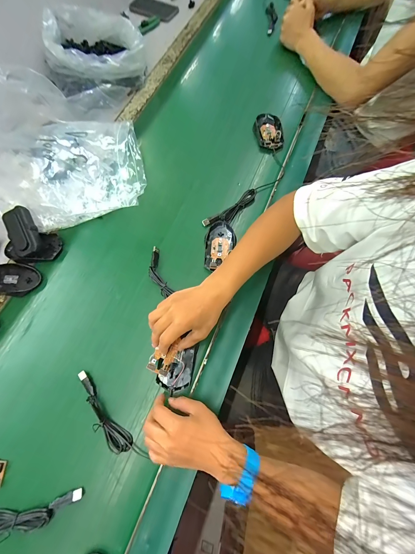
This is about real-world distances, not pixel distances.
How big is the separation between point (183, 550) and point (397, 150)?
1702 mm

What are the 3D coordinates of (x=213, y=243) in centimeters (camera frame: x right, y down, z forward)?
(1.3, -7.0, 49.0)

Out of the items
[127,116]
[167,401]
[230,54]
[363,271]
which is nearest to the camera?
[363,271]

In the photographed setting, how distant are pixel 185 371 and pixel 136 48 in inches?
30.03

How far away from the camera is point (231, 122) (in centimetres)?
105.2

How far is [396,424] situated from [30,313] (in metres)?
0.586

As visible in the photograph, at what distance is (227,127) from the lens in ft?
3.558

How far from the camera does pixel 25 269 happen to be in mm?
484

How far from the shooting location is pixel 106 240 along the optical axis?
1.679ft

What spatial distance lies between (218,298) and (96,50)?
83.2 centimetres

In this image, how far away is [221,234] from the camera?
19.85 inches

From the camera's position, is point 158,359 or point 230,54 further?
point 230,54

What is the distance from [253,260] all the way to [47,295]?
0.410 meters

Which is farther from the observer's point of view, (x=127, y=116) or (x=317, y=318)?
(x=127, y=116)

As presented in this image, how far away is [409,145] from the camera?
82.7cm

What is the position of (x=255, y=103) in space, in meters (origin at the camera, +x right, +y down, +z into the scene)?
(0.186, -0.667, 0.896)

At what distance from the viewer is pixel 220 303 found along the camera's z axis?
1.211 feet

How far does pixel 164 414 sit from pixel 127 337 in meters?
0.161

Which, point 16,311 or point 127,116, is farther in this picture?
point 127,116

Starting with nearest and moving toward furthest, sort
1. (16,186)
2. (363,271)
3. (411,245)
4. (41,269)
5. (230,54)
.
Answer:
1. (411,245)
2. (363,271)
3. (41,269)
4. (16,186)
5. (230,54)

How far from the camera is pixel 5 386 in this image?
1.374 ft

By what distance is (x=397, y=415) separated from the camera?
24.1cm

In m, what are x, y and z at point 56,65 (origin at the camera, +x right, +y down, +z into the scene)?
(-0.376, -0.526, 0.579)
